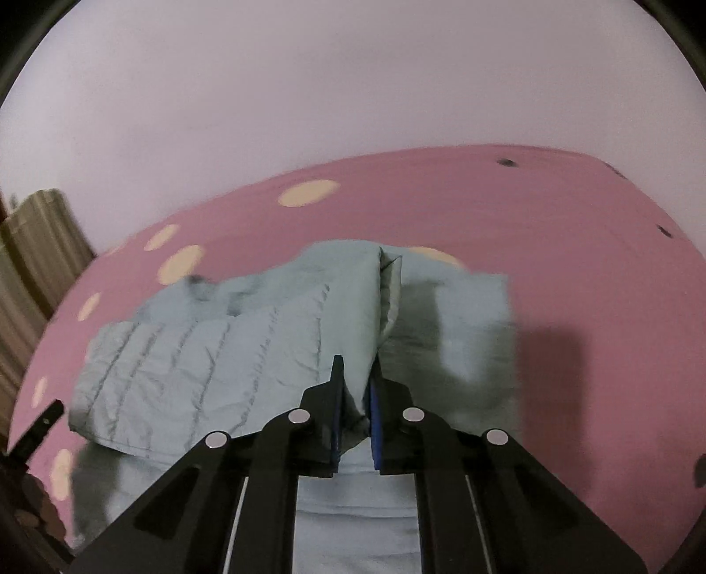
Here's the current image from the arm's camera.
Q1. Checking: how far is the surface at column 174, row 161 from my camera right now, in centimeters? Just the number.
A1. 56.1

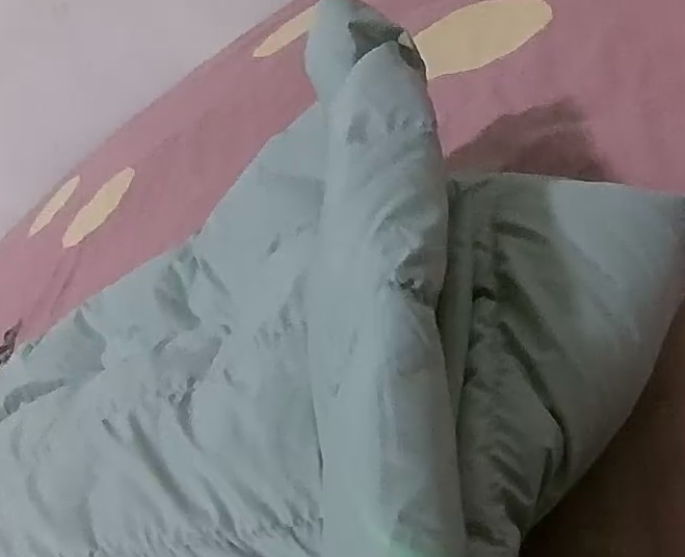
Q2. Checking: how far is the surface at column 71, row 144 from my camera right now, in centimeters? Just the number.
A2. 78.3

